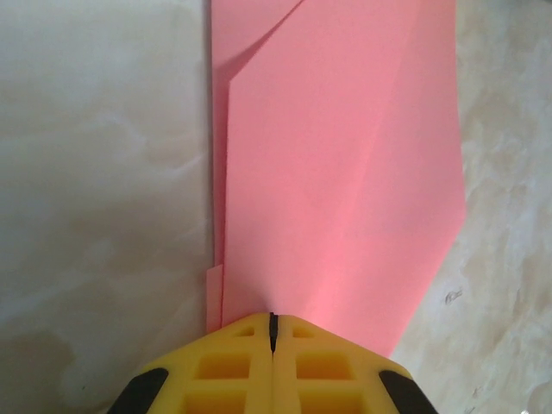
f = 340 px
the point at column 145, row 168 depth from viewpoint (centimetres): 7.2
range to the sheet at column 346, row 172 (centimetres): 10.1
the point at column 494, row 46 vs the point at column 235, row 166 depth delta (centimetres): 6.0
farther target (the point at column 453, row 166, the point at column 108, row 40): point at column 453, row 166
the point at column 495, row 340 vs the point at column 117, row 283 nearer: point at column 117, row 283
